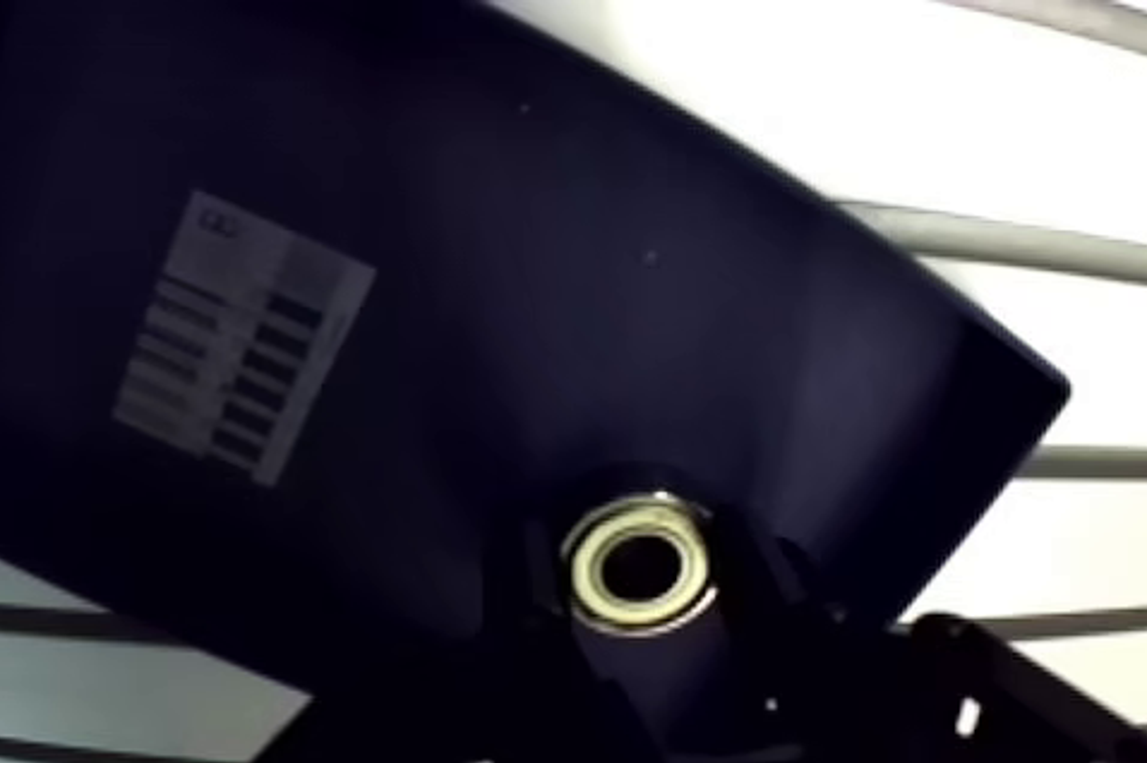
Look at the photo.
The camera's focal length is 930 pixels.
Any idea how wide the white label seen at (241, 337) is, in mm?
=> about 36 mm
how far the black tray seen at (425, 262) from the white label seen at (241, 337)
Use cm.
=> about 3.7 cm
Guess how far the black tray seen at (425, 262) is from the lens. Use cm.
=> about 15.8 cm
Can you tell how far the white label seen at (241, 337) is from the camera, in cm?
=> about 16.4 cm
